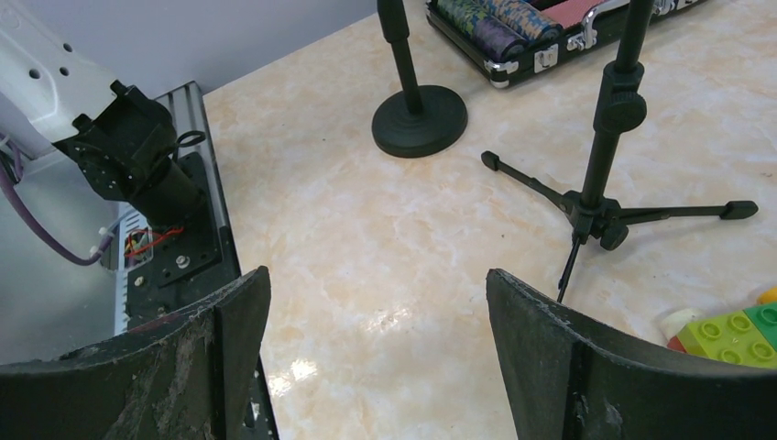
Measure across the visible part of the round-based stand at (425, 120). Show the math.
Physical size ≈ 10.7 cm
Edges: (373, 135), (465, 109)
Size in pixels = √((465 - 373)² + (135 - 109)²) = 96 px
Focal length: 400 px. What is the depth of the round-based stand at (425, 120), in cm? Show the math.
Distance = focal length × physical size / size in pixels = 400 × 10.7 / 96 = 44.6 cm
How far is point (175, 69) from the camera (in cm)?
63.9
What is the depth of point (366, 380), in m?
0.301
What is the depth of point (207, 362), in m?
0.094
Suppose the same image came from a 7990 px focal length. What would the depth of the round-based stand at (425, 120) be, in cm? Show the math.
Distance = focal length × physical size / size in pixels = 7990 × 10.7 / 96 = 890.6 cm
